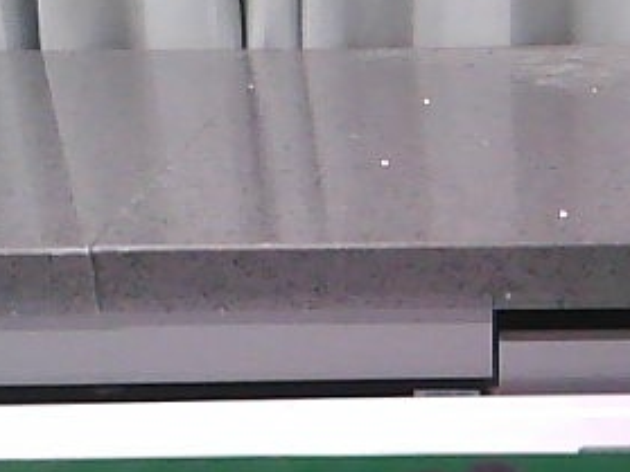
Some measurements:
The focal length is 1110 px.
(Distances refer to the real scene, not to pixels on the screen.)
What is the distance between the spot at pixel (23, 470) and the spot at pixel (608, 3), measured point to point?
About 83.9 cm, straight-line.
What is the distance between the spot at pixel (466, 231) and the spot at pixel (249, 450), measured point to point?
About 16.5 cm, straight-line.
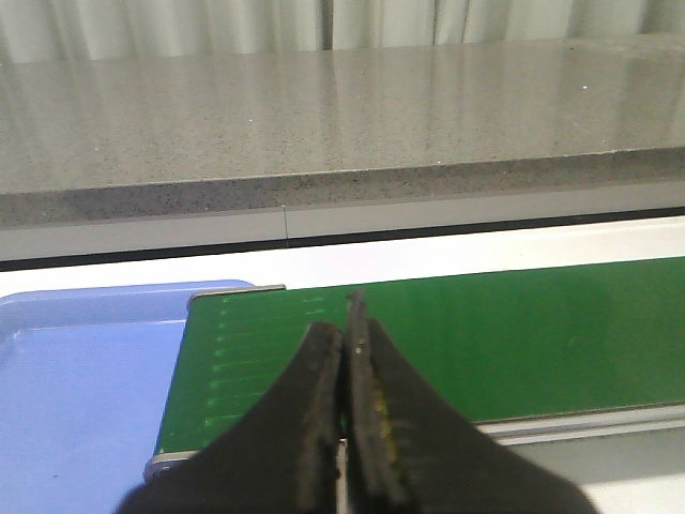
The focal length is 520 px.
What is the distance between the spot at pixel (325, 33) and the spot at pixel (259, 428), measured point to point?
About 106.3 cm, straight-line.
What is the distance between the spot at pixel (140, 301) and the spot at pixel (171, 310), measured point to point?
About 2.9 cm, straight-line.
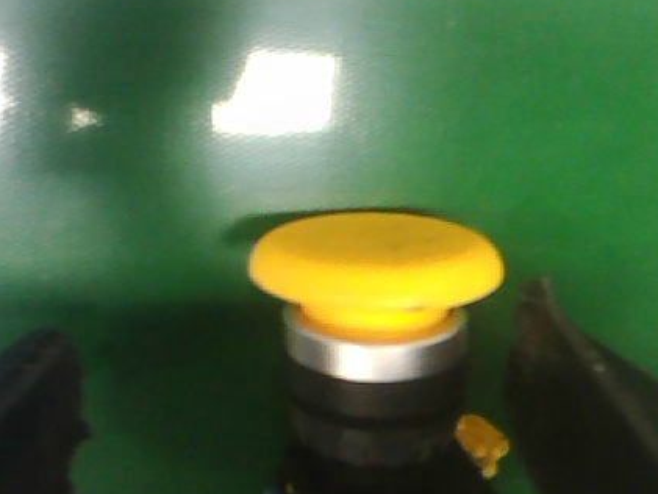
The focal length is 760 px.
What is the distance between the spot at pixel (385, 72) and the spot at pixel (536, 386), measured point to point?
About 6.0 cm, straight-line.
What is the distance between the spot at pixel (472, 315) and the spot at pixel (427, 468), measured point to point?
About 3.6 cm, straight-line.
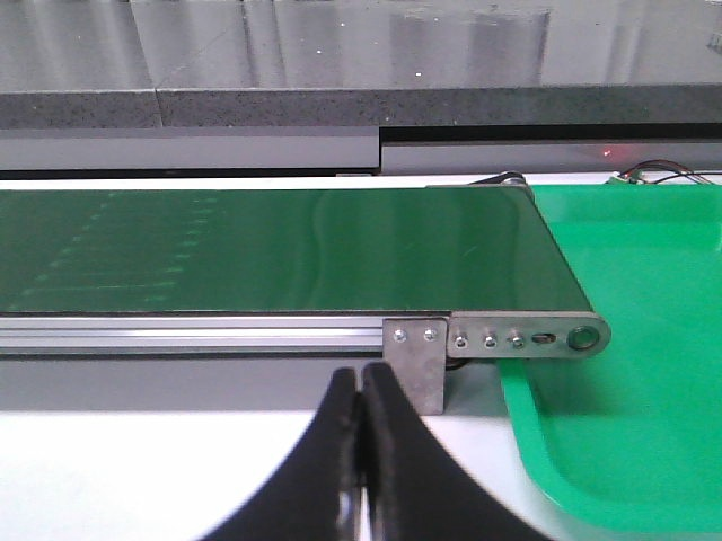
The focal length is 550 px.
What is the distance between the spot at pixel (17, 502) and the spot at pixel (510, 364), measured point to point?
About 25.9 cm, straight-line.
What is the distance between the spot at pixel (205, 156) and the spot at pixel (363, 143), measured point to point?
About 16.7 cm, straight-line.
